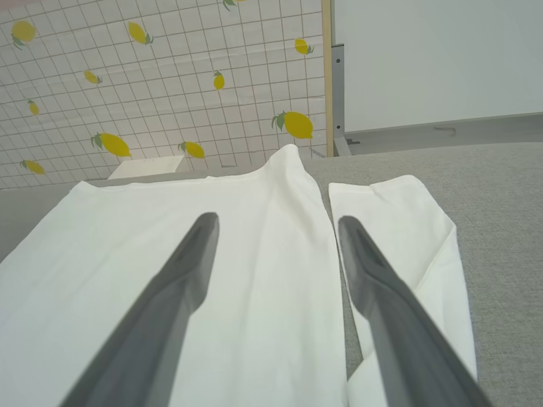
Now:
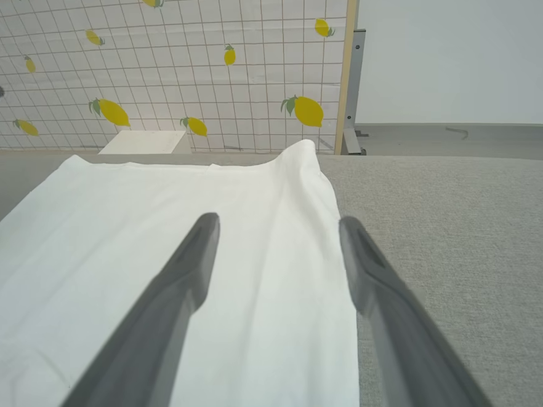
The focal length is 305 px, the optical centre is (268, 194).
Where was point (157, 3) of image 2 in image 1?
[148, 40]
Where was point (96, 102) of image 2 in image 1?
[97, 137]
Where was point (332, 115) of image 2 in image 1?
[321, 125]
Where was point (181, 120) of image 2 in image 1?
[179, 145]
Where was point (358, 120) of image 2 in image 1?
[347, 128]
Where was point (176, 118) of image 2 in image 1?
[174, 144]
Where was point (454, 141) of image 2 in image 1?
[443, 139]
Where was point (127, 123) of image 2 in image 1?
[128, 154]
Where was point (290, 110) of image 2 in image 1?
[281, 125]
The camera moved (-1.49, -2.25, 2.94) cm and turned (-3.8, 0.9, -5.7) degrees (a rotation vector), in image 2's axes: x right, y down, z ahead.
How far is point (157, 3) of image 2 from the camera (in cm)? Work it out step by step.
Match in image 1: (148, 40)
Lens distortion: small
With the camera's turn undone = (148, 40) rotated by (3.8, -0.9, 5.7) degrees = (155, 1)
Parallax in x = 155 - 157 = -2 px, too small to triangulate
Depth ≈ 72.3 cm
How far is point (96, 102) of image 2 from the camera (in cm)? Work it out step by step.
Match in image 1: (97, 137)
Lens distortion: small
With the camera's turn undone = (97, 137) rotated by (3.8, -0.9, 5.7) degrees = (95, 98)
Parallax in y = 98 - 102 = -4 px, too small to triangulate
Depth ≈ 91.8 cm
